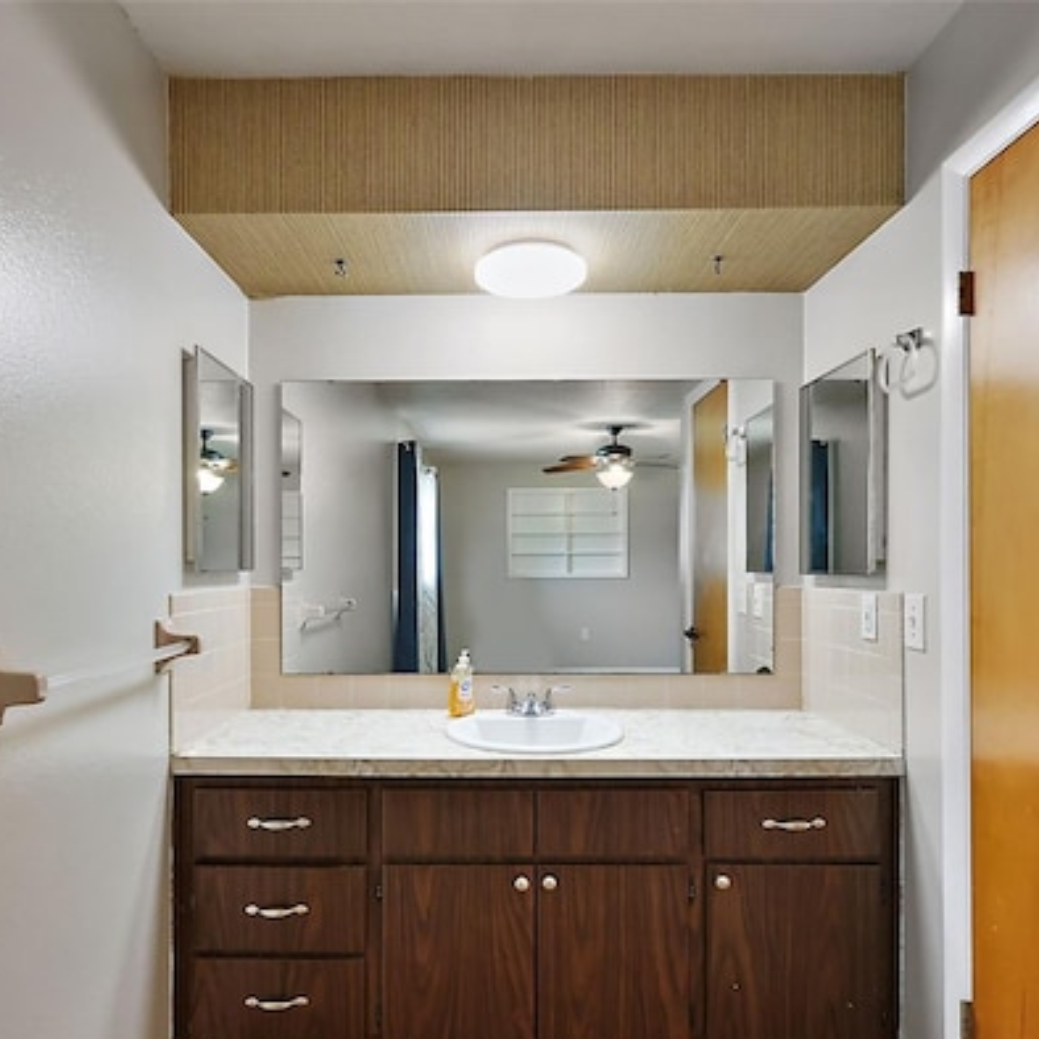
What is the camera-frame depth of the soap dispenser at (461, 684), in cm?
250.6
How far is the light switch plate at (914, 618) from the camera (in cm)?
190.0
